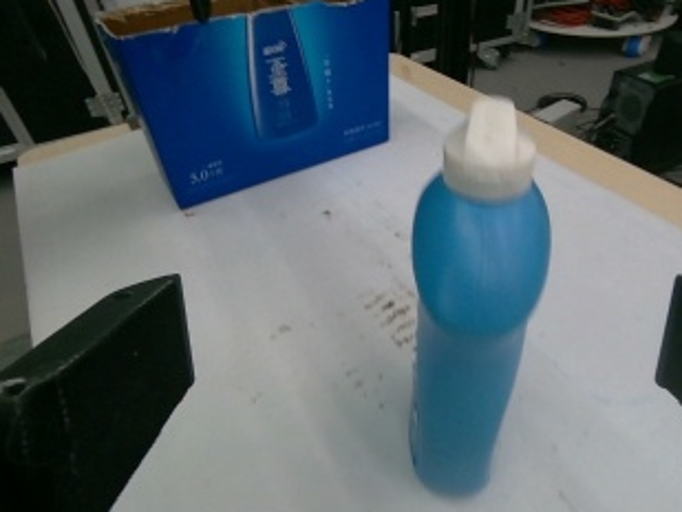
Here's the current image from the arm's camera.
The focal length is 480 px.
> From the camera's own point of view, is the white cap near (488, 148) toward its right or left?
right
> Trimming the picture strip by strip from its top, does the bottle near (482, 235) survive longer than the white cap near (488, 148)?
yes
